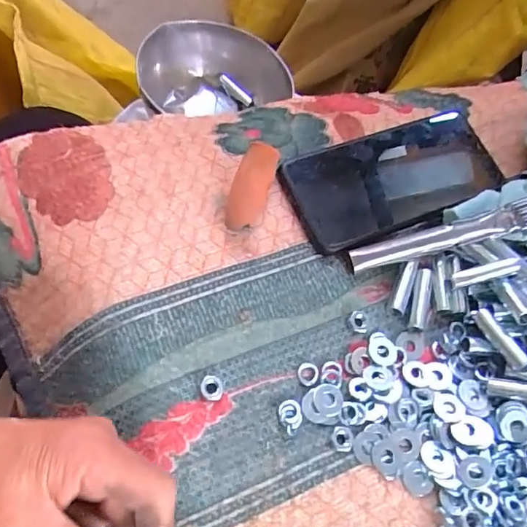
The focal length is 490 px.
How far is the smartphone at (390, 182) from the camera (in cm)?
35.5
